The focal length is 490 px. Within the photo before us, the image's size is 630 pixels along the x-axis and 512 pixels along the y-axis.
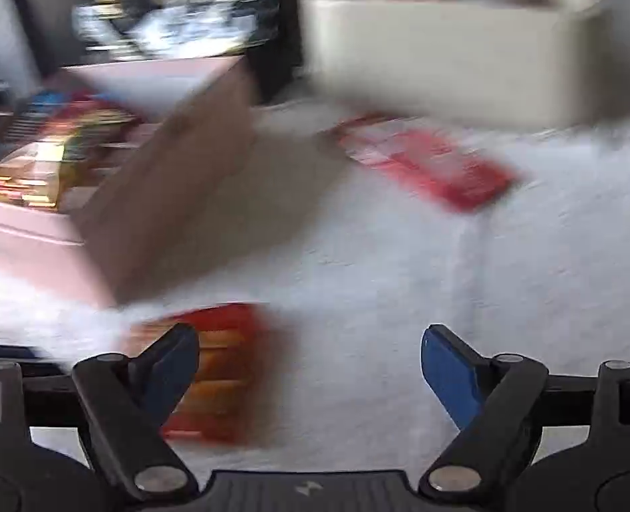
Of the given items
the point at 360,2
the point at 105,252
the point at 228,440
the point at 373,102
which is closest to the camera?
the point at 228,440

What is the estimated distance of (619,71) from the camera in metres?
0.793

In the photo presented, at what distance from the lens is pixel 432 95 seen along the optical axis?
355mm

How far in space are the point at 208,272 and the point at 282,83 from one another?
0.235 meters

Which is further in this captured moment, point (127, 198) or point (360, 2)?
point (360, 2)

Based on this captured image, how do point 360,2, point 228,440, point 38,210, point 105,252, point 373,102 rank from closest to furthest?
point 228,440, point 38,210, point 105,252, point 360,2, point 373,102

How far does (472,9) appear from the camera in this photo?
29.7 cm

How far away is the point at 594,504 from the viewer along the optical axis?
0.050 meters

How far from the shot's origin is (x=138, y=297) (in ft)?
0.884

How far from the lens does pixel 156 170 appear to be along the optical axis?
0.281m

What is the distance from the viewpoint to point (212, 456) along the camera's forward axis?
19.0 cm

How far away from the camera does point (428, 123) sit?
1.197ft

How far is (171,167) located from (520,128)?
0.819 ft

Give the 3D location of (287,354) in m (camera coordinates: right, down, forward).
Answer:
(-0.013, 0.046, 0.230)

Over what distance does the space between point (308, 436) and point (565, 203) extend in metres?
0.208

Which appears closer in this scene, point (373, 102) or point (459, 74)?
point (459, 74)

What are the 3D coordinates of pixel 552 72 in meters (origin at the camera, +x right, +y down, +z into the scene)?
(0.167, -0.125, 0.304)

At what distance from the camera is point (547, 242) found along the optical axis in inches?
10.27

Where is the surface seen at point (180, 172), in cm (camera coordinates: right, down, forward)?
(-8.5, -5.2, 30.4)

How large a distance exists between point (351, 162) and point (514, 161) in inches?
4.49

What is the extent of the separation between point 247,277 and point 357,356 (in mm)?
81

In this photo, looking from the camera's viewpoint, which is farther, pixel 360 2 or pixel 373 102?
pixel 373 102

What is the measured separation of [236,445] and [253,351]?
47 millimetres
